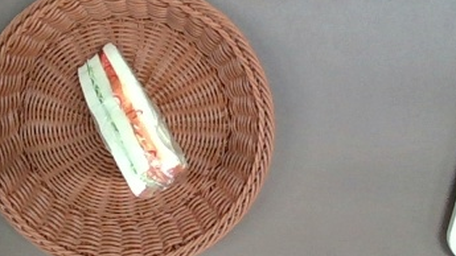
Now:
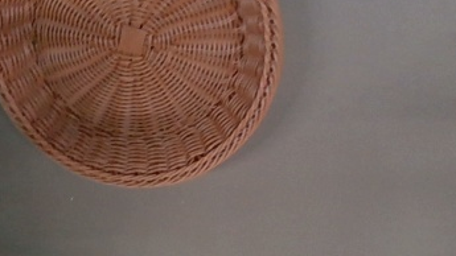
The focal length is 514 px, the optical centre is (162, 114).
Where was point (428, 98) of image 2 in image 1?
[384, 206]
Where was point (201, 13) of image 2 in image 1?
[194, 106]
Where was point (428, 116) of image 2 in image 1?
[383, 223]
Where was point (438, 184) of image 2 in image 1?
out of view
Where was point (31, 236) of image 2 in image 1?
out of view
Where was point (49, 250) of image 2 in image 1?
out of view
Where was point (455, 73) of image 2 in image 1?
[408, 186]
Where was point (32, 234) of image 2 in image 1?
out of view
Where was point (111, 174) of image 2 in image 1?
out of view
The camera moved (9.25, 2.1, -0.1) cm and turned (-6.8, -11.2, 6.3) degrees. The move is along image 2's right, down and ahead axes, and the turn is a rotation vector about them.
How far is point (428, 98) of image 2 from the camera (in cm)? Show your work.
In image 1: (384, 206)
Lens distortion: small
With the camera's turn undone = (384, 206) rotated by (6.8, 11.2, -6.3) degrees = (519, 118)
Parallax in x = 519 − 428 = 91 px
Pixels from centre = 519 − 162 = 357 px
Depth = (focal length × move right − pixels from centre × move ahead) ÷ parallax = (514 × 9.25 − 357 × (-0.1)) ÷ 91 = (4754.5 − (-35.7)) ÷ 91 = 4790.2 ÷ 91 = 52.6 cm
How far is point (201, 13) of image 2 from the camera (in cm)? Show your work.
In image 1: (194, 106)
Lens distortion: small
With the camera's turn undone = (194, 106) rotated by (6.8, 11.2, -6.3) degrees = (294, 34)
Parallax in x = 294 − 201 = 93 px
Pixels from centre = 294 − 162 = 132 px
Depth = (focal length × move right − pixels from centre × move ahead) ÷ parallax = (514 × 9.25 − 132 × (-0.1)) ÷ 93 = (4754.5 − (-13.2)) ÷ 93 = 4767.7 ÷ 93 = 51.3 cm
